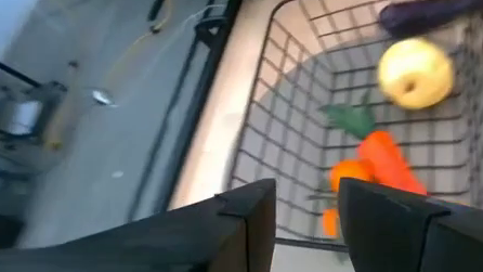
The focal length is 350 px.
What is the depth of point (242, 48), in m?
0.65
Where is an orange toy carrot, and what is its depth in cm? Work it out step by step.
Location: (351, 118)
Edge pixels: (361, 159), (392, 139)
Size in the image = √((392 − 361)² + (159 − 139)²) = 37 px
Real size ≈ 3.9 cm
Depth = focal length × real size ÷ size in the image = 350 × 3.9 ÷ 37 = 36.9 cm
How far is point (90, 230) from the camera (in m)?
1.81
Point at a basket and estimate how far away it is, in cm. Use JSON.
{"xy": [327, 42], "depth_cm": 54.4}
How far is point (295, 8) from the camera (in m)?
0.62
